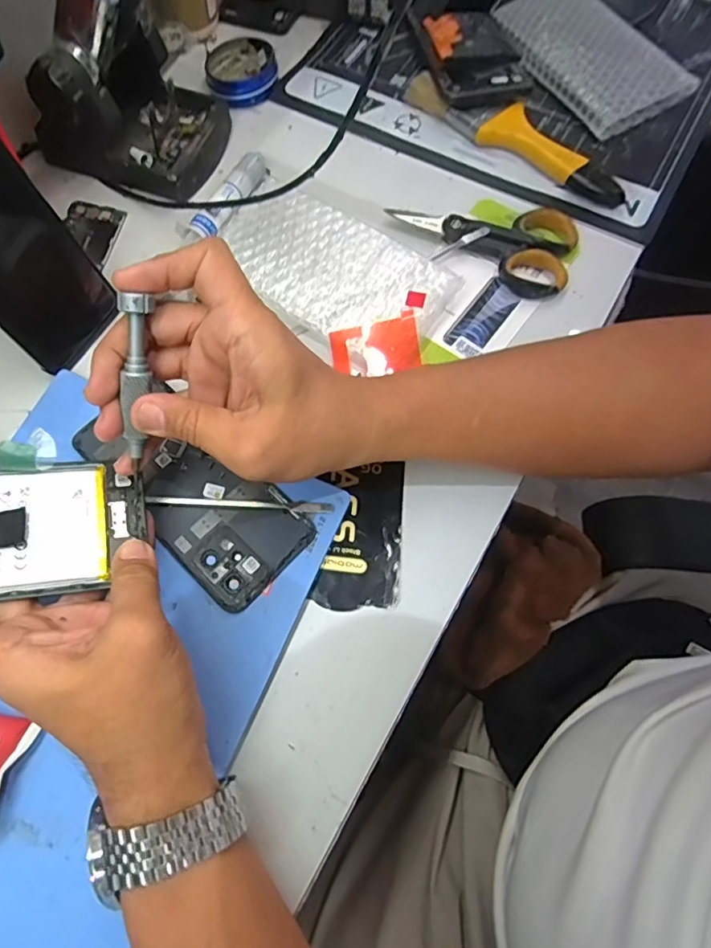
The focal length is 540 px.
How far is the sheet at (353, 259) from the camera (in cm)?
38.5
